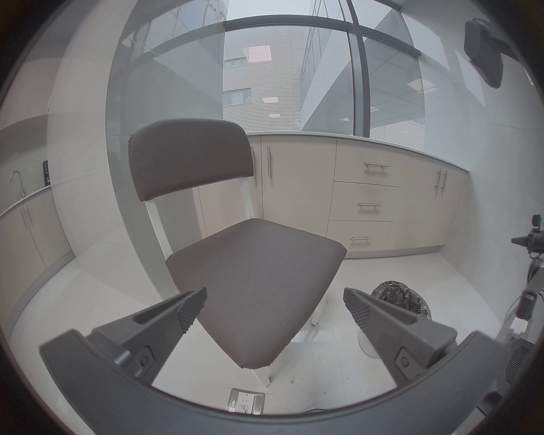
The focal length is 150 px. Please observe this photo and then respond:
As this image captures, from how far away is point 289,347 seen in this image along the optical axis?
0.47 m

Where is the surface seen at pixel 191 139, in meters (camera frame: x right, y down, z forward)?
(-0.223, -0.215, 0.344)

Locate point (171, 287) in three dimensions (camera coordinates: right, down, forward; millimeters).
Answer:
(-497, 348, 594)

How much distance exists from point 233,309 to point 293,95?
1450mm

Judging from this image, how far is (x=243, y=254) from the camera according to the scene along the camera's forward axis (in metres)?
0.36

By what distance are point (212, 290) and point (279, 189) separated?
2.011ft

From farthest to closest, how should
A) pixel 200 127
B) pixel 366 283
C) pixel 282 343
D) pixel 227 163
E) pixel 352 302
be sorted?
pixel 366 283
pixel 227 163
pixel 200 127
pixel 282 343
pixel 352 302

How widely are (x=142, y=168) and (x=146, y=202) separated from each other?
3.50 inches

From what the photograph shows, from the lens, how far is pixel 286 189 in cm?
76.4

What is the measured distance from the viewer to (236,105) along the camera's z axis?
1086 millimetres

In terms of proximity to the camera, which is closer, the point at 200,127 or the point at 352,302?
the point at 352,302

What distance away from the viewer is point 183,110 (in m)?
0.61

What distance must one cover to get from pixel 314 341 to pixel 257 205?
721mm

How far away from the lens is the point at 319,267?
0.996 ft

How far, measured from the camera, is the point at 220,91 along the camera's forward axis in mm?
968

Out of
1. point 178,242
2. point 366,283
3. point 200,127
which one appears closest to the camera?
point 200,127

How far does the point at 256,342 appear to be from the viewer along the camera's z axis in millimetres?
164

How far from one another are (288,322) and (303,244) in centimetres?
22.3

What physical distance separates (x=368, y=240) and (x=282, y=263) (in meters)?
0.81

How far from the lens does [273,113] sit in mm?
1104

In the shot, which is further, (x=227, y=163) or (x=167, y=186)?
(x=227, y=163)

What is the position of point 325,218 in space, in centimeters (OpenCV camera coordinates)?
(30.5, 0.6, 81.3)

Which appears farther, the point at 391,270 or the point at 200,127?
the point at 391,270
